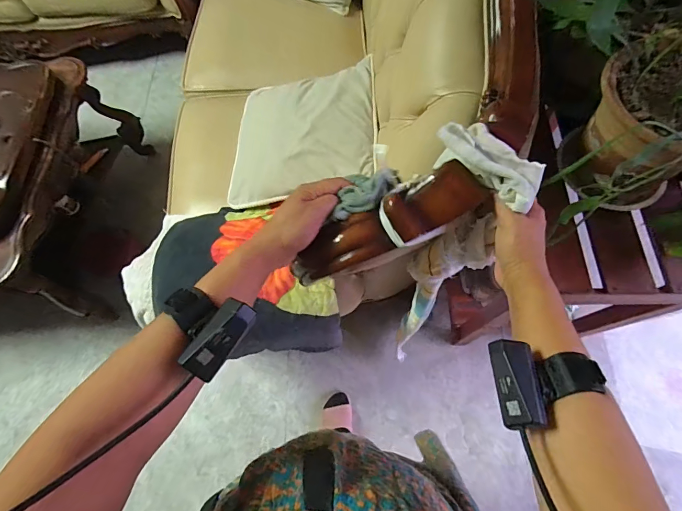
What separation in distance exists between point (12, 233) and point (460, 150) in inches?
49.28

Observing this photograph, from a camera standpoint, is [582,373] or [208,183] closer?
[582,373]

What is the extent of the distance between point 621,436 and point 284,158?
0.900m

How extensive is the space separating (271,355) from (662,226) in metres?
1.174

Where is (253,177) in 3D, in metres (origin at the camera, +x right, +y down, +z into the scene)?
(-0.243, -0.220, 1.026)

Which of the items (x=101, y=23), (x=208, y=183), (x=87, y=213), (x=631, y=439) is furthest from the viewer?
(x=101, y=23)

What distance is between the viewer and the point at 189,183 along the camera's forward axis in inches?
44.40

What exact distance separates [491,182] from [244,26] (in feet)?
4.167

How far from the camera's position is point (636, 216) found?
0.648 metres

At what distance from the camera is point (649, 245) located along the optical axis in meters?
0.635

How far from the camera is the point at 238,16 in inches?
51.35

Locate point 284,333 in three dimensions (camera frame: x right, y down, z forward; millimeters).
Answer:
(-122, 170, 811)

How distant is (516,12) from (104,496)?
30.38 inches

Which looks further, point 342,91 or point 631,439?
point 342,91

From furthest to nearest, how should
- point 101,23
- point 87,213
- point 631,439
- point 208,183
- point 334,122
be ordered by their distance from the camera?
point 101,23 → point 87,213 → point 208,183 → point 334,122 → point 631,439

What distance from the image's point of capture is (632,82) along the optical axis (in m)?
0.538

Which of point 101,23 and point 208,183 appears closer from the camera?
point 208,183

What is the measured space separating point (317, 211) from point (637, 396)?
56.60 inches

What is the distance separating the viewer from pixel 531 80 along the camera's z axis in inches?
21.58

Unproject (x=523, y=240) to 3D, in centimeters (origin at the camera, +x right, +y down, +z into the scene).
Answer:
(19.5, -1.6, 38.6)

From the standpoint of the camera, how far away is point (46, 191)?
1190 millimetres

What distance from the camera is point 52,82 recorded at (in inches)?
48.77

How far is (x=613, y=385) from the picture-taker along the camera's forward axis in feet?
4.220
